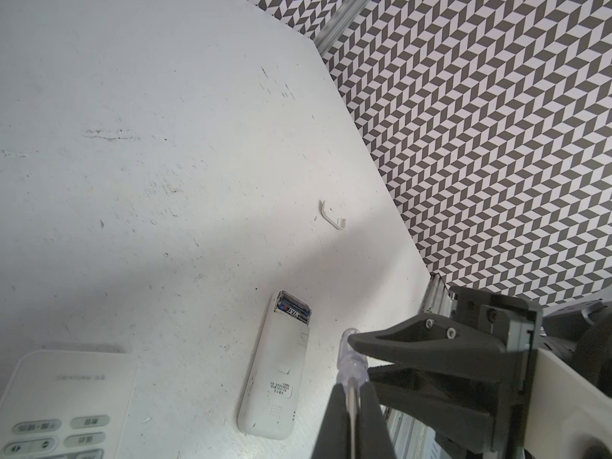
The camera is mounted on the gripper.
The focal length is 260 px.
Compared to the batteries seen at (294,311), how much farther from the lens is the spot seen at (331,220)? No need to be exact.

15 centimeters

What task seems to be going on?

Working on a remote's batteries

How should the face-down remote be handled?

Grip it gently by its long sides, keeping clear of the open end.

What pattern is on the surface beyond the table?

It has a repeating geometric pattern of dark and light slanted shapes.

